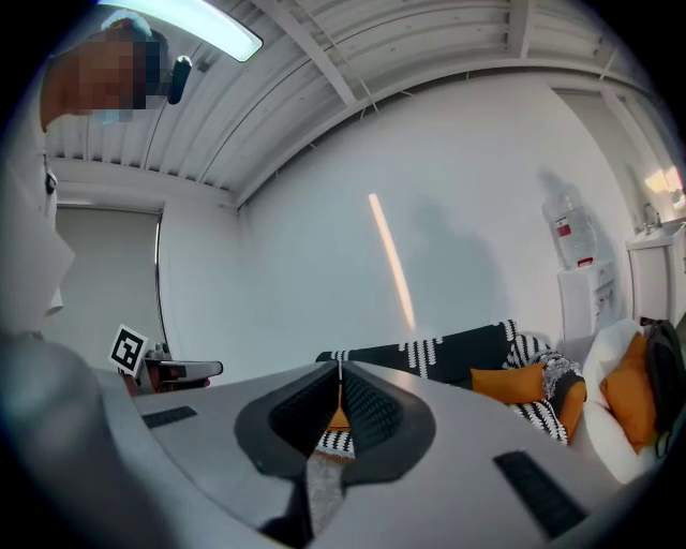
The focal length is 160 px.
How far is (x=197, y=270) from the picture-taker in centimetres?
135.2

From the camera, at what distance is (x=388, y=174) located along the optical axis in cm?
111.0

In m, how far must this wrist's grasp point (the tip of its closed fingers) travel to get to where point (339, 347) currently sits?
1.343

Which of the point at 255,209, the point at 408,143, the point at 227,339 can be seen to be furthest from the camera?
the point at 255,209

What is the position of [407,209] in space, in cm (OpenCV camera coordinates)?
(45.6, -48.9, 105.9)

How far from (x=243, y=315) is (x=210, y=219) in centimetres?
123.8

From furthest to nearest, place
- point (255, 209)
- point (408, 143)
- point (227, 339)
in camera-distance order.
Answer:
point (255, 209), point (227, 339), point (408, 143)

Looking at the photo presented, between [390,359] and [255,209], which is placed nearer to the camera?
[390,359]

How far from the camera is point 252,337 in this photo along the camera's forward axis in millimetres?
1699

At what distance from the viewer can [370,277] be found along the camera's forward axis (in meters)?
1.200

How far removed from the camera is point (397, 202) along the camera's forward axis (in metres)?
1.092

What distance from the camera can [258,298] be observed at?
5.984ft

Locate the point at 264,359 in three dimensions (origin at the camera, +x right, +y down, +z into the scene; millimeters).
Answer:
(-970, 994, 1756)

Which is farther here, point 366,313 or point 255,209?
point 255,209

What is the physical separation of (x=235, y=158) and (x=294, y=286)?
1.619 meters

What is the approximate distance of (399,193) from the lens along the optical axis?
3.551 feet

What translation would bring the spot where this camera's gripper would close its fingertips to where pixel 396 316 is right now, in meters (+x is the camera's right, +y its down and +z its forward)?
(0.382, 0.221, 1.011)

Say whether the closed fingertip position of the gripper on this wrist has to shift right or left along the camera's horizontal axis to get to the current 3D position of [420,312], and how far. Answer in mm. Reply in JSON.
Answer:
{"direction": "right", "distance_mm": 533}

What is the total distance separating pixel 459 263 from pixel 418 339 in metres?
0.583

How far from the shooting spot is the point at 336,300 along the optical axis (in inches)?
52.64

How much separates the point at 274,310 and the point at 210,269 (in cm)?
85.1

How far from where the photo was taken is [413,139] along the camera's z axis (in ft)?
3.279

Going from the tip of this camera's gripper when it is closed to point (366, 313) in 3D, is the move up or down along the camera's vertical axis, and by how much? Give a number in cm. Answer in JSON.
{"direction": "down", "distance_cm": 21.5}

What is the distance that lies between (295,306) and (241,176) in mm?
1773

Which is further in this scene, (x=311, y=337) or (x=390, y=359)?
(x=311, y=337)

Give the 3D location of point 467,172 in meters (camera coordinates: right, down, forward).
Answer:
(0.861, -0.738, 0.843)

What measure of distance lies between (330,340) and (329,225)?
0.998 meters
